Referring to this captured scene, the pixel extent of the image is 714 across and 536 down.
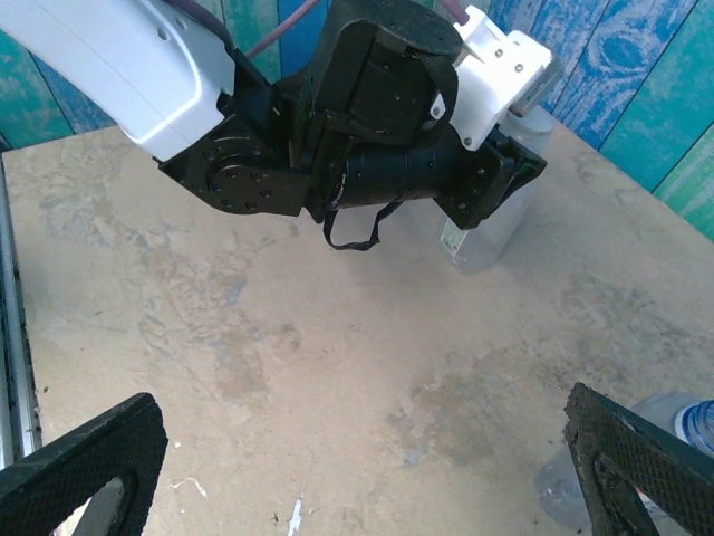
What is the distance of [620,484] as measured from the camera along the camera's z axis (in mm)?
81

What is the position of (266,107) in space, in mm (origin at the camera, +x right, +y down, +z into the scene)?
(-54, -94, 260)

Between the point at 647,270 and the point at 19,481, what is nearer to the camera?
the point at 19,481

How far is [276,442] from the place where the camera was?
13.91 inches

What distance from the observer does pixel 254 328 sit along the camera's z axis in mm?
412

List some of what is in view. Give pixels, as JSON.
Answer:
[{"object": "clear bottle", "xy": [480, 240]}]

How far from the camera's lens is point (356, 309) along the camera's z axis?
432 mm

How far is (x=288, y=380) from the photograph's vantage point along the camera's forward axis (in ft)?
1.264

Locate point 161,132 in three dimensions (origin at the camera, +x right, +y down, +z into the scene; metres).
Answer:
(-0.099, -0.067, 0.219)

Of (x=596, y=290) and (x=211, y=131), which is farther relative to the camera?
(x=596, y=290)

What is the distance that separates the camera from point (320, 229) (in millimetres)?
490

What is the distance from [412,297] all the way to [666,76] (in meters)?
0.413

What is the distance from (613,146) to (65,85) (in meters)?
0.743

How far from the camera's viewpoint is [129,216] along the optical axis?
48.6 cm

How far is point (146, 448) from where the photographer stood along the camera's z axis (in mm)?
89

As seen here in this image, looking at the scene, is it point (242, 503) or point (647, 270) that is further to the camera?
point (647, 270)

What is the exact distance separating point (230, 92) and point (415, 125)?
0.101 m

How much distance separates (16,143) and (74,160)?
13.5 cm
